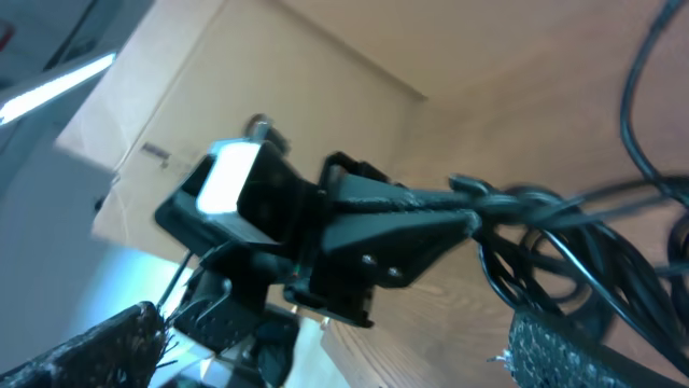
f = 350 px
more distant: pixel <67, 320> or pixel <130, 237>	pixel <67, 320>
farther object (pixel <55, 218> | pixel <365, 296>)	pixel <55, 218>
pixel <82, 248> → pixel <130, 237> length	8ft
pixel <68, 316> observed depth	9ft
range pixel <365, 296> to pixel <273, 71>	3ft
